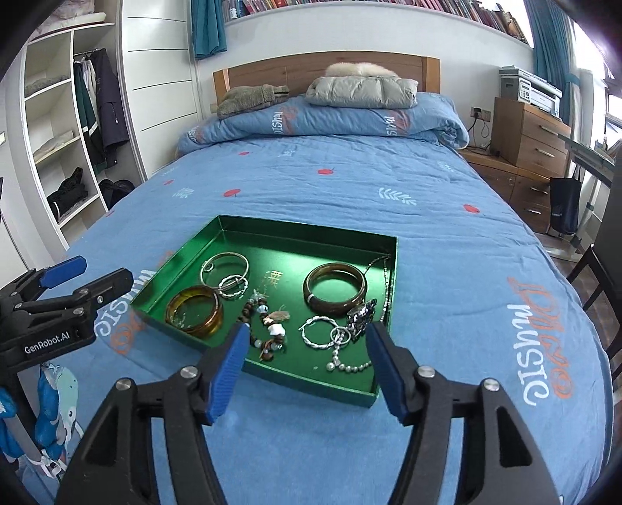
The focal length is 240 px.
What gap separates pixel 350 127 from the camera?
97.7 centimetres

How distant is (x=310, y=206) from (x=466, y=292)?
0.33m

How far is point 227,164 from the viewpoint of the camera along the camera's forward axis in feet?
2.55

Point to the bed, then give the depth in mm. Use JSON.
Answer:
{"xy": [447, 241], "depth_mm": 352}

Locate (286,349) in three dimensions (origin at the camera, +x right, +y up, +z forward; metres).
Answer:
(-0.022, -0.089, 0.230)

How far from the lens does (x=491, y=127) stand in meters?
1.11

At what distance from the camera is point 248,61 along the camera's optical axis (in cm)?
121.7

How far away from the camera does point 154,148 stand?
3.938 ft

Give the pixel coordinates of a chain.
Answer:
(387,288)

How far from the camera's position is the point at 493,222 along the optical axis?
15.59 inches

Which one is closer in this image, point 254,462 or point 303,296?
point 254,462

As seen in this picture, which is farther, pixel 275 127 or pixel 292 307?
pixel 275 127

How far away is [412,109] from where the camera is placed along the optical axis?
0.89 m

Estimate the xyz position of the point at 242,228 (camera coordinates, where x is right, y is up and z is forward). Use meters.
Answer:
(-0.111, 0.057, 0.393)

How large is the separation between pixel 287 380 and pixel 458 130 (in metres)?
1.26

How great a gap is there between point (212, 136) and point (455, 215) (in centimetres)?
123.1

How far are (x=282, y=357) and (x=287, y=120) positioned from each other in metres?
1.12

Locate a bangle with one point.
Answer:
(335, 288)

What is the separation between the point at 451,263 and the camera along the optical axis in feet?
1.01

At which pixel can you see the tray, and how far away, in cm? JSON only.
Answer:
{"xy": [272, 236], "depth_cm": 37.9}

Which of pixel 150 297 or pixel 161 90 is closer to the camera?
pixel 150 297
